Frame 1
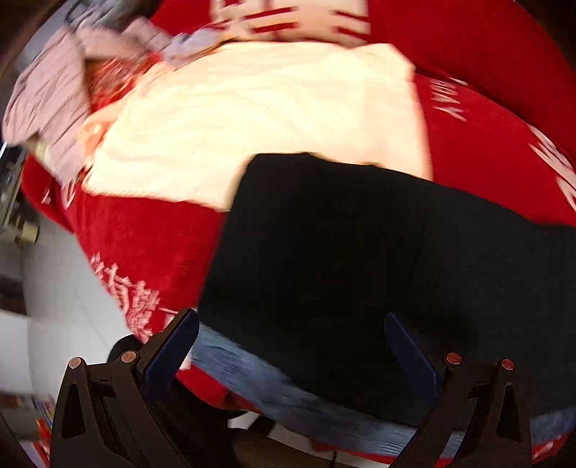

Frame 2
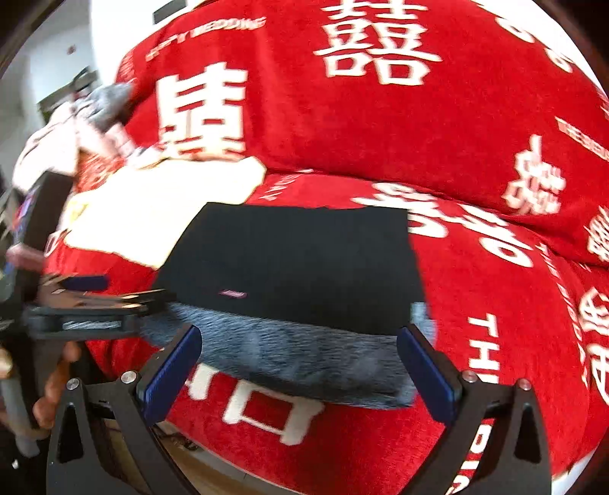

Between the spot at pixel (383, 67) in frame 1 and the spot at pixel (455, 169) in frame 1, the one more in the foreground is the spot at pixel (455, 169) in frame 1.
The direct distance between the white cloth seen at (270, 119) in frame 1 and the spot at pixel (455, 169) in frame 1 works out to 20 centimeters.
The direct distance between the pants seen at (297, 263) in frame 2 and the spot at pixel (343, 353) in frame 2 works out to 10 centimeters.
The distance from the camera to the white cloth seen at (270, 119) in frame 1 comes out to 22 centimeters.
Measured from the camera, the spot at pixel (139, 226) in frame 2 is 41 centimeters away.
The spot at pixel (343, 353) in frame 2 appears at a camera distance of 16 centimeters.
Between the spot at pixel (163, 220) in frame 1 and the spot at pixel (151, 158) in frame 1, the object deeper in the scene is the spot at pixel (151, 158) in frame 1.
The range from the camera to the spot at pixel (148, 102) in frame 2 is 53 centimeters.
